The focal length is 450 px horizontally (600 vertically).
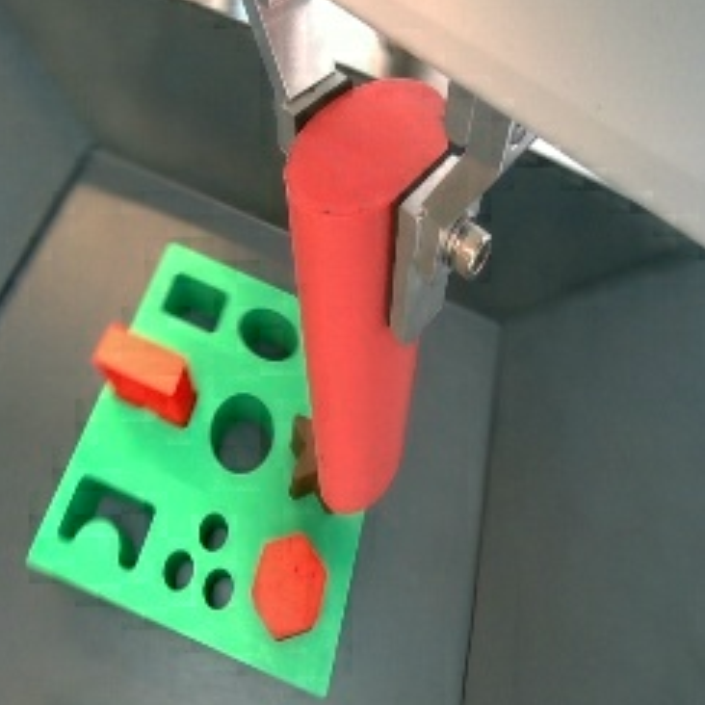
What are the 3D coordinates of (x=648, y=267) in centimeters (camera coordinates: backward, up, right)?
(-42.2, 6.0, 27.7)

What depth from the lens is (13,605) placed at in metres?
0.349

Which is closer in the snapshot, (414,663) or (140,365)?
(140,365)

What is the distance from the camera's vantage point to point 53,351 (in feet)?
1.382

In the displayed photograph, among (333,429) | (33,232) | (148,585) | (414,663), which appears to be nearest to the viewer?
(333,429)

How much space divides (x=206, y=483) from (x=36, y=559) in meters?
0.124

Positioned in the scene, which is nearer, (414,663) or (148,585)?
(148,585)

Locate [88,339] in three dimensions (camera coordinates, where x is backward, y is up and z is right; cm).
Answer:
(-43.1, 0.9, -25.7)

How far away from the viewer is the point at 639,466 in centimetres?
36.0

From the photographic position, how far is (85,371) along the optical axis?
1.377 ft

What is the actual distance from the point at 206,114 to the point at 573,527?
447mm

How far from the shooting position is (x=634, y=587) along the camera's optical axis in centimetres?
33.0

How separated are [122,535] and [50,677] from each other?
3.77 inches

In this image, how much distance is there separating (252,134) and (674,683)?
0.479m

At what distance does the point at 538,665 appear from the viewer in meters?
0.349

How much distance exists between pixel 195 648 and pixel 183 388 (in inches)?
6.31

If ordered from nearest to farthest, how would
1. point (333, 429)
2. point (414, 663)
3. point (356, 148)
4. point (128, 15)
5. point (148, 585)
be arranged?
point (356, 148)
point (333, 429)
point (148, 585)
point (414, 663)
point (128, 15)

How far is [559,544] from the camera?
0.376 m

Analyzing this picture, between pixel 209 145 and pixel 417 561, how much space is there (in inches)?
14.86

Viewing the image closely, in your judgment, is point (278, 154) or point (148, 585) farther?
point (278, 154)

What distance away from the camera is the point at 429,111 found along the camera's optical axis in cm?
13.4

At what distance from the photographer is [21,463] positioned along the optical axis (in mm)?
384

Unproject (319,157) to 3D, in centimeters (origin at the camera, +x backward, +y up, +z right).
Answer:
(-13.0, 4.2, -1.0)
